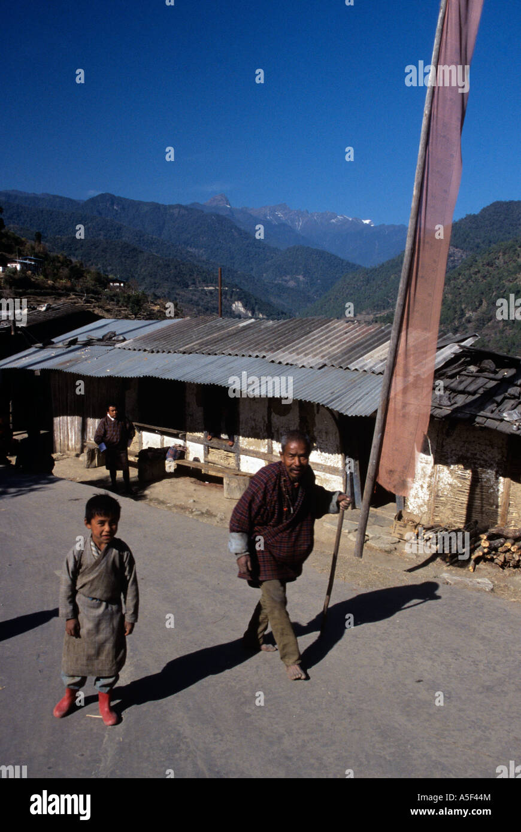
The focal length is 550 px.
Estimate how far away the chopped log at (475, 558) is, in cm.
748.0
